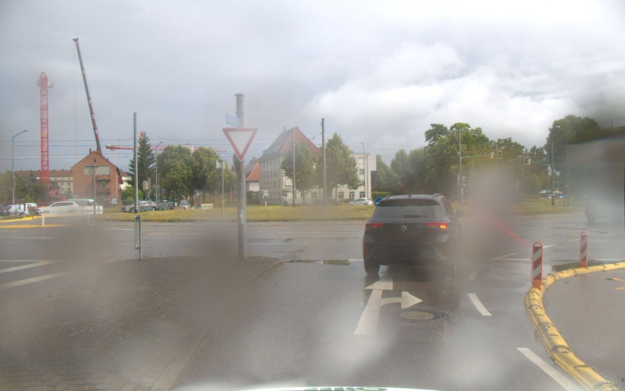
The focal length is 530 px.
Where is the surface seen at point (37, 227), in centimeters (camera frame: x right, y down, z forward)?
(-1636, 196, 3072)

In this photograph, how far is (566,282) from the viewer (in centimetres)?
886

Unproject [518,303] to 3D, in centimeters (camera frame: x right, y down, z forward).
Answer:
(316, 167, 829)

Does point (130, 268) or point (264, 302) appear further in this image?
point (130, 268)

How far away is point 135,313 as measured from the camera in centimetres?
638

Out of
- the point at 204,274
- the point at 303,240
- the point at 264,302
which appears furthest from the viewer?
the point at 303,240

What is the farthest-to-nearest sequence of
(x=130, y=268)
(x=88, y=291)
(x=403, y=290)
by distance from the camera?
(x=130, y=268)
(x=403, y=290)
(x=88, y=291)

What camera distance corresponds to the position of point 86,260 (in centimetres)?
1407

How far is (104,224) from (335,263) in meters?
23.7

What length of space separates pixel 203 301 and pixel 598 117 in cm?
771

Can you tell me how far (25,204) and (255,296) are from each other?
81154 mm

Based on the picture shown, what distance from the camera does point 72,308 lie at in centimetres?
702

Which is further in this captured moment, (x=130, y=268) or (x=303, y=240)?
(x=303, y=240)

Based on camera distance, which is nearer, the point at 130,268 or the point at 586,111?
the point at 586,111

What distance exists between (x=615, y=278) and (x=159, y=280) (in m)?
8.27

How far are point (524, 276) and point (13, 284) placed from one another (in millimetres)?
9408

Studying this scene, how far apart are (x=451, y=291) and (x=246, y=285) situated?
11.9 ft

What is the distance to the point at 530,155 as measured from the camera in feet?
232

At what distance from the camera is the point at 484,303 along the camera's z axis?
7.60 meters

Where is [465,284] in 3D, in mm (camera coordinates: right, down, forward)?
(2618, 1551, 9289)

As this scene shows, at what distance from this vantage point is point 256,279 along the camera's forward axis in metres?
9.26

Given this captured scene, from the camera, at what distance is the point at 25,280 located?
1091 centimetres

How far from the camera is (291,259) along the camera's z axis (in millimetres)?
13245
